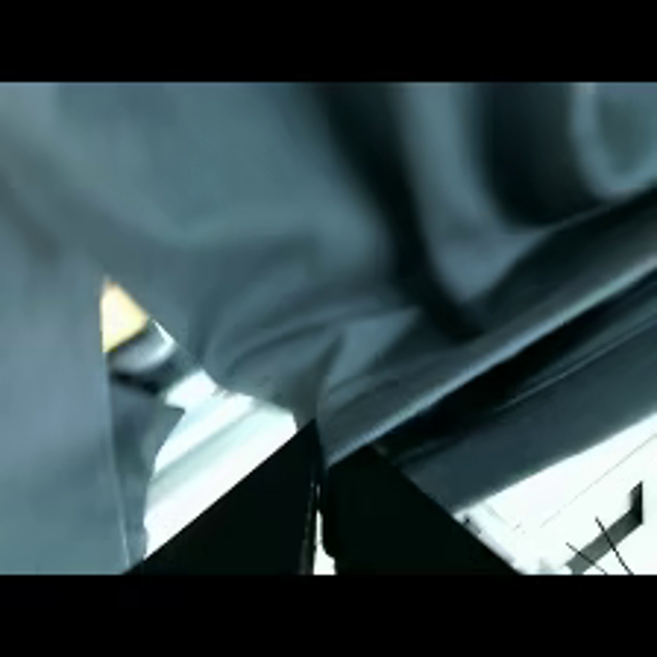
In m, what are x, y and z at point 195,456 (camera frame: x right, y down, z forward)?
(-0.050, 0.052, 0.314)

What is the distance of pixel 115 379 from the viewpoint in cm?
27.5

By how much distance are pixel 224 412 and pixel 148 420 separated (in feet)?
0.117

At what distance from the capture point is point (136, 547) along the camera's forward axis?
30.6 centimetres

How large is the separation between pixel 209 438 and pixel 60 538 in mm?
74

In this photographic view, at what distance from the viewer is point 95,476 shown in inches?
10.79

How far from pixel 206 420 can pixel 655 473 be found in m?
0.364

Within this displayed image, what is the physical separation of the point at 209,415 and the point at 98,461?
54 mm

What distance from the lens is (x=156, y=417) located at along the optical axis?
0.954 feet

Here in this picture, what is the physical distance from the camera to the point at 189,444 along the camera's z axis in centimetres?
30.9

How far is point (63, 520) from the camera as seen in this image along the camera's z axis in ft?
0.896

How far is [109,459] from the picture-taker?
0.272m

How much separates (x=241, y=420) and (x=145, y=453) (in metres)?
0.046

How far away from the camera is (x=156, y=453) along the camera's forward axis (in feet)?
0.986

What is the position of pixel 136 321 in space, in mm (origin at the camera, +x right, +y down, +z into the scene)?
(-64, -7, 267)

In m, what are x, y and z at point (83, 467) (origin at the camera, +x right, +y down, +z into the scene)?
(-0.085, 0.049, 0.269)

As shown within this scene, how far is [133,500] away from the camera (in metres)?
0.299

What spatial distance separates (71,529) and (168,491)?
5.0 cm
